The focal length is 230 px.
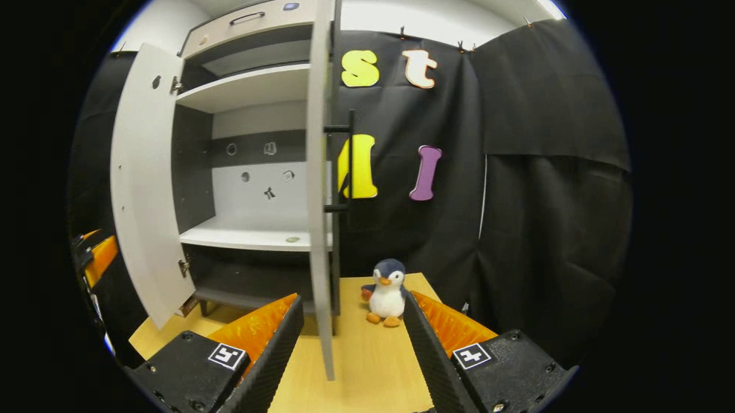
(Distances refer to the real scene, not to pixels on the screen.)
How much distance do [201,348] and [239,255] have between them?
769 mm

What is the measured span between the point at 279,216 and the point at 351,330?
443 millimetres

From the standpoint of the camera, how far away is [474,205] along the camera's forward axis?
38.87 inches

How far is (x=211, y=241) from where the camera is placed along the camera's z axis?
1.397ft

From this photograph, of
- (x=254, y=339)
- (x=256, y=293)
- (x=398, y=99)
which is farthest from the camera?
(x=398, y=99)

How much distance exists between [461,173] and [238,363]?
1.044 meters

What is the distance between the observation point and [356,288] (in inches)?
30.69

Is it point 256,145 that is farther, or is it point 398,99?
point 398,99

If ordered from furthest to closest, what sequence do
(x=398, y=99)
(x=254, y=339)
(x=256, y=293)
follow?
(x=398, y=99)
(x=256, y=293)
(x=254, y=339)

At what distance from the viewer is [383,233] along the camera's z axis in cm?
96.6

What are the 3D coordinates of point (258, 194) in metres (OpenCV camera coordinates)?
(-0.329, -0.044, 0.625)

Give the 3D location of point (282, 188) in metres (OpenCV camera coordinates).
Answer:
(-0.249, -0.063, 0.628)

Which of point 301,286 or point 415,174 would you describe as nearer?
point 301,286

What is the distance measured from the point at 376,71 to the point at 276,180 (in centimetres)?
67.8

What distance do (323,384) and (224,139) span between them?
0.821m

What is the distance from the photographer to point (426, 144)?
903 millimetres

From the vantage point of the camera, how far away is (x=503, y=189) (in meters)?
0.857

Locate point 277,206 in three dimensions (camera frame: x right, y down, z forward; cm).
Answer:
(-27.0, -0.1, 64.3)

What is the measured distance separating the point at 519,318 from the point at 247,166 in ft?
4.246

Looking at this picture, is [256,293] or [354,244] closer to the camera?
[256,293]

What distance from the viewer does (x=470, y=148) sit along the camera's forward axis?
0.924 meters

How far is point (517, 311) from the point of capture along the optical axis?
72.5 cm

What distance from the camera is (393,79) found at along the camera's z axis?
0.812 meters
